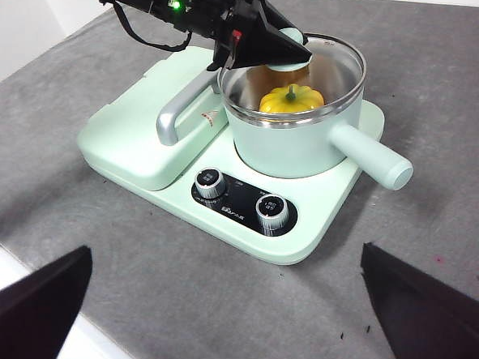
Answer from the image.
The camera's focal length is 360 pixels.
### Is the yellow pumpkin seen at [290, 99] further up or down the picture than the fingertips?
Up.

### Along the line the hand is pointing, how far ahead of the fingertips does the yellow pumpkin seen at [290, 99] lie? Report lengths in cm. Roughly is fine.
33 centimetres.

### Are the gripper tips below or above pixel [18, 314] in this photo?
Above.

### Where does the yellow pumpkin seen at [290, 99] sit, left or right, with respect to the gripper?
Right.

